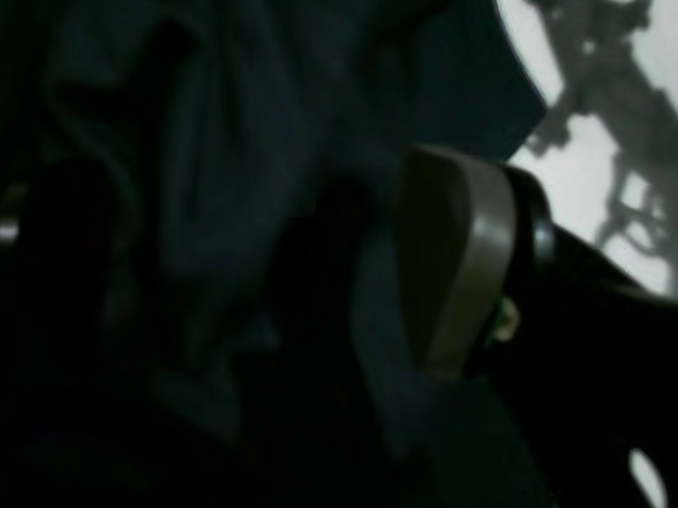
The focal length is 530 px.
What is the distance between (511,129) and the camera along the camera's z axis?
291 mm

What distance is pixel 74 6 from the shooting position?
157 millimetres

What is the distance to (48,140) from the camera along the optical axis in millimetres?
149

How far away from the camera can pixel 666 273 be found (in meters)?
0.38

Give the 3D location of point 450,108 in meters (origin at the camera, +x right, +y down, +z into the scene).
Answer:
(0.053, -0.071, 0.263)

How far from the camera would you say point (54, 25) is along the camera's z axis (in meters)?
0.15

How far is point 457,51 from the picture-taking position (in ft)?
0.89

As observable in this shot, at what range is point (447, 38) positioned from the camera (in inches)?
10.52

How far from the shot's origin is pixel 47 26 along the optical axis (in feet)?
0.50

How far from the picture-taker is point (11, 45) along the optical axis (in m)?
0.14
